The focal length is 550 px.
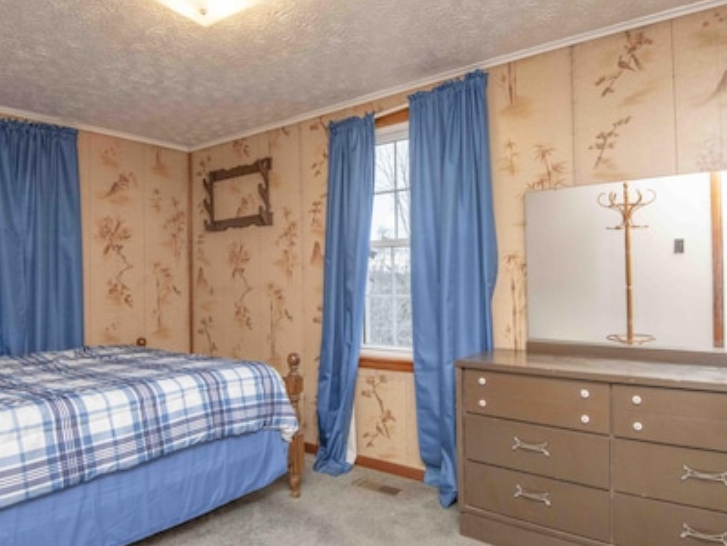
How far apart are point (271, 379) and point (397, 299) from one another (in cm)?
106

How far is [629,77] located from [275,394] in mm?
2345

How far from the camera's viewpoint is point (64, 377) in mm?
2680

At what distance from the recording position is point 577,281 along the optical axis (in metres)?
2.77

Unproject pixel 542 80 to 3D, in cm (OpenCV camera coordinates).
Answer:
(92, -99, 291)

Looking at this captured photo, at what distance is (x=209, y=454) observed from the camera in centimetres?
263

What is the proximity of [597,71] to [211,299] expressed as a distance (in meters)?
3.18

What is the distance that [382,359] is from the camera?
11.5 feet

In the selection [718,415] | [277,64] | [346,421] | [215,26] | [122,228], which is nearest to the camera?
[718,415]

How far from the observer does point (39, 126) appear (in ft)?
11.9

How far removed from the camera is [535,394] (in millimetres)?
2384

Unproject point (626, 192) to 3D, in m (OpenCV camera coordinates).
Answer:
(1.22, -0.38, 2.64)

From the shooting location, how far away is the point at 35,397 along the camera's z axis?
85.0 inches

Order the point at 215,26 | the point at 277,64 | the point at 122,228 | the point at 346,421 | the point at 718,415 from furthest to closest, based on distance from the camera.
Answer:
1. the point at 122,228
2. the point at 346,421
3. the point at 277,64
4. the point at 215,26
5. the point at 718,415

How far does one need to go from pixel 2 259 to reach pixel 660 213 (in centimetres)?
376

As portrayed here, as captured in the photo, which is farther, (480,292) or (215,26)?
(480,292)

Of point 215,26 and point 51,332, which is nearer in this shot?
point 215,26

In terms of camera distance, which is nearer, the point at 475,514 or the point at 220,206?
the point at 475,514

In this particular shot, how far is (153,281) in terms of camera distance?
436 centimetres

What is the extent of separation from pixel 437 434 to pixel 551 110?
1844mm

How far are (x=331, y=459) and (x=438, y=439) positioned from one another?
806 millimetres

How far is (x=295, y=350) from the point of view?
12.9ft

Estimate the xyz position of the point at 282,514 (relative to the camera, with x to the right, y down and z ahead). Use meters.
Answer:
(-0.42, 1.25, 2.82)
